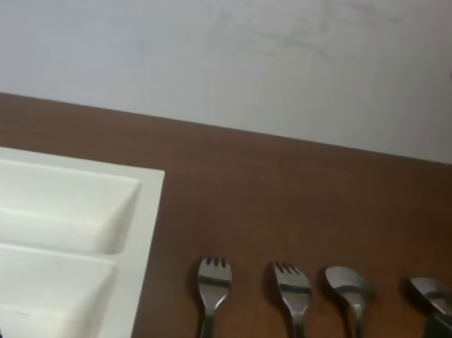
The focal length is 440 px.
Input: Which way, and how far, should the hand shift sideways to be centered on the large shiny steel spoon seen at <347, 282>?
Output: 119 mm to the right.
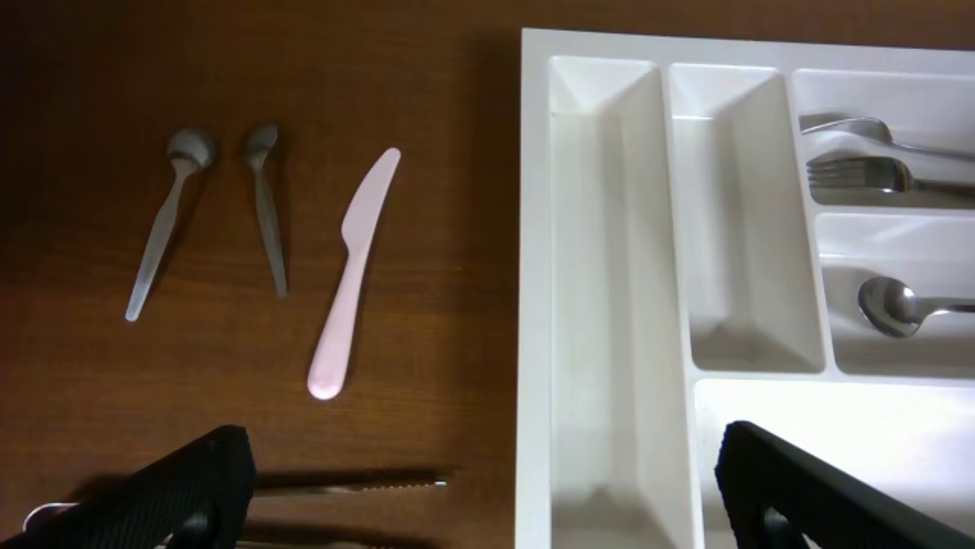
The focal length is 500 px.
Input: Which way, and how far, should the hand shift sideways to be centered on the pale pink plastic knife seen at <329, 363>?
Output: 97 mm to the left.
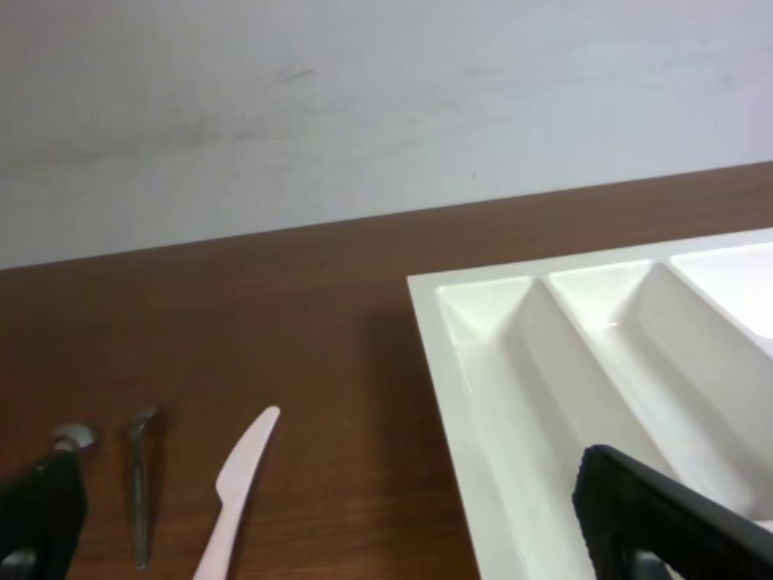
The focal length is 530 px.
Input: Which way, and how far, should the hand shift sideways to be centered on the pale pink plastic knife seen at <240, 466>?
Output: 55 mm to the left.
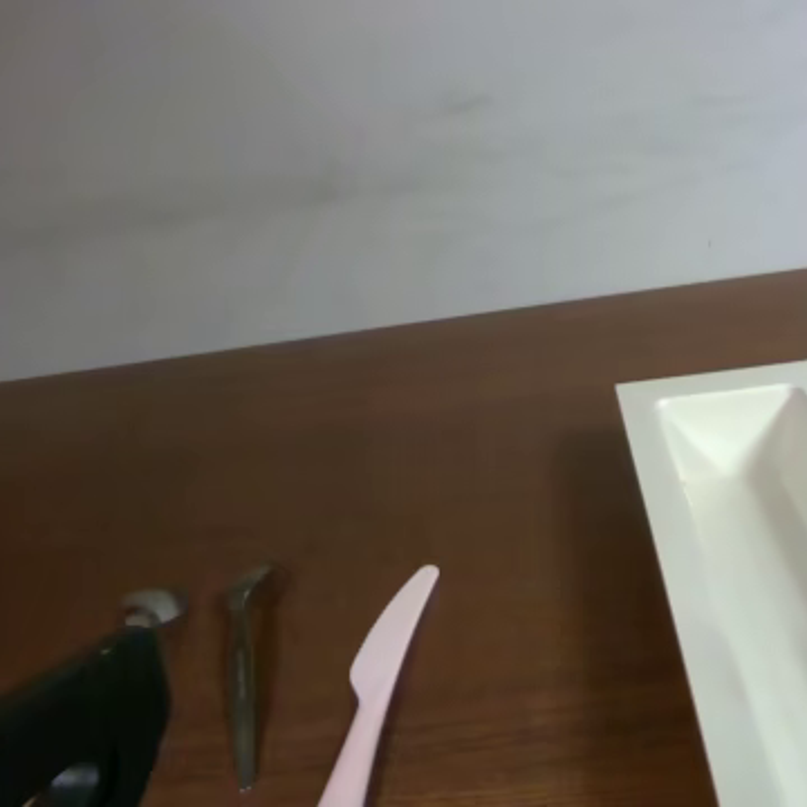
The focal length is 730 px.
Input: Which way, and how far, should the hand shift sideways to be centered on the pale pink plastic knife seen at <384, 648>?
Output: 55 mm to the left.
